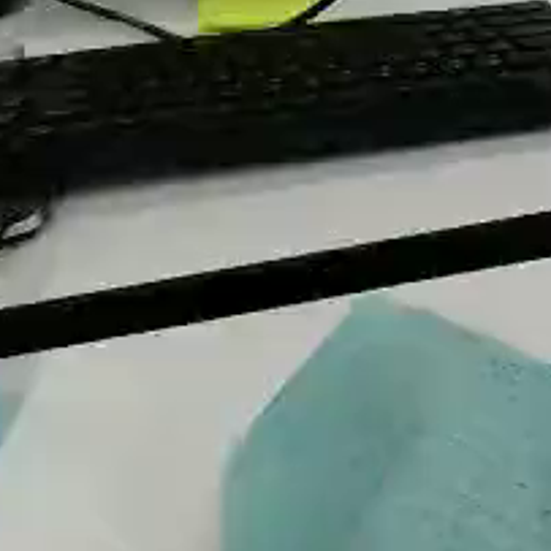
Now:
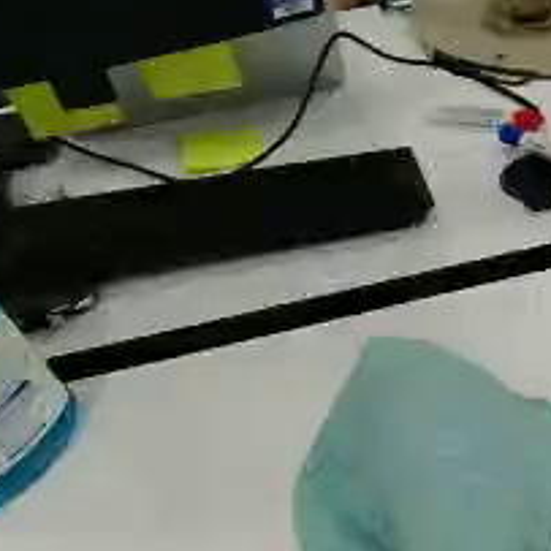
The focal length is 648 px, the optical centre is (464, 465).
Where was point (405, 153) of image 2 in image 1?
[544, 10]
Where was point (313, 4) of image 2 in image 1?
out of view
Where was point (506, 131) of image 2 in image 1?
out of view
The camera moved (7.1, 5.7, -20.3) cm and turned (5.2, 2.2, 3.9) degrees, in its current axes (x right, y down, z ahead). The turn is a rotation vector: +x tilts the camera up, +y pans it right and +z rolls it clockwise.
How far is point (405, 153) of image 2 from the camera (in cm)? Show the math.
In image 1: (544, 10)
Lens distortion: small
With the camera's turn undone = (544, 10) rotated by (-5.2, -2.2, -3.9) degrees = (488, 91)
Shift in x = 488 - 405 = 83 px
Pixels from centre = 488 - 464 = 24 px
Depth = (focal length · move right - pixels from centre · move ahead) / shift = (648 · 7.1 - 24 · (-20.3)) / 83 = (4600.8 - (-487.2)) / 83 = 5088 / 83 = 61.3 cm
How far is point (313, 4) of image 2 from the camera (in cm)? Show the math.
In image 1: out of view, so can't triangulate
Depth by eye ≈ 50.9 cm
